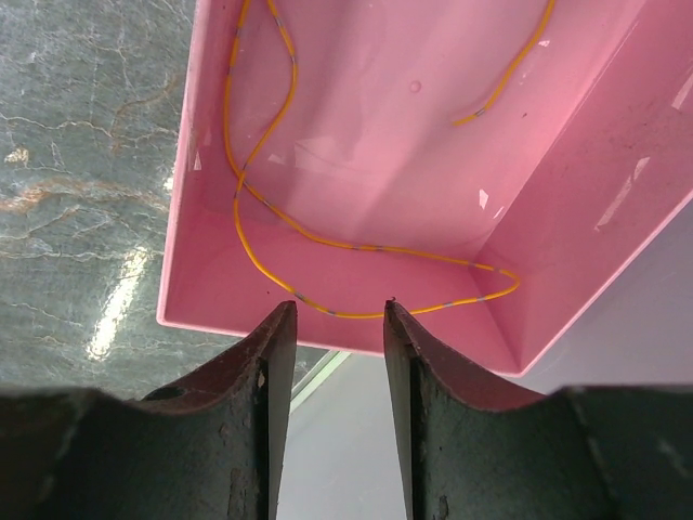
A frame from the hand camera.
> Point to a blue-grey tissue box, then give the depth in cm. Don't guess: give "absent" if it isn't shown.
absent
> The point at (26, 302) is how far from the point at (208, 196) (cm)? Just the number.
12.6
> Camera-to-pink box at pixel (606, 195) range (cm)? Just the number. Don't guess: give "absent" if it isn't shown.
15.9
